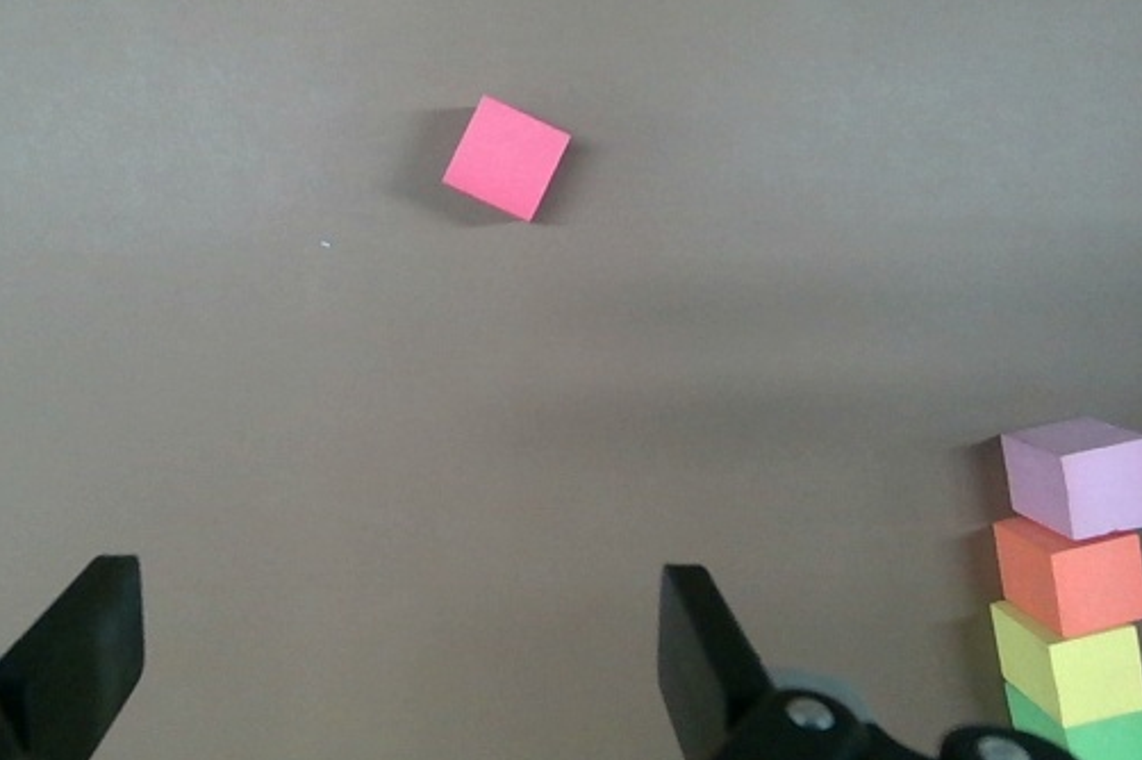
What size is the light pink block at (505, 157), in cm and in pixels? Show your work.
True size: about 6.1 cm
Edges: (461, 137), (550, 179)
Size in pixels = sqrt((550 - 461)^2 + (179 - 137)^2) = 98 px
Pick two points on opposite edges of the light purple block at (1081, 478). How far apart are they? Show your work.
True size: about 7.8 cm
Edges: (1073, 422), (1090, 534)
Size in pixels = sqrt((1090 - 1073)^2 + (534 - 422)^2) = 113 px
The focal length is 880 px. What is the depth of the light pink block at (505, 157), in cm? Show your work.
Depth = focal length * true size / size in pixels = 880 * 6.1 / 98 = 54.8 cm
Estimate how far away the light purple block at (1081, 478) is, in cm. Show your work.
Depth = focal length * true size / size in pixels = 880 * 7.8 / 113 = 60.7 cm
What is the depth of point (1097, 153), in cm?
61.6
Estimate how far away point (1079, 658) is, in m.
0.598
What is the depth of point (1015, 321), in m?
0.625
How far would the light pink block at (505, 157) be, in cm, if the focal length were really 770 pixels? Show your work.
Depth = focal length * true size / size in pixels = 770 * 6.1 / 98 = 47.9 cm
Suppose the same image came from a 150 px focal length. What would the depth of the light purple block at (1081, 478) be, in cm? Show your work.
Depth = focal length * true size / size in pixels = 150 * 7.8 / 113 = 10.4 cm
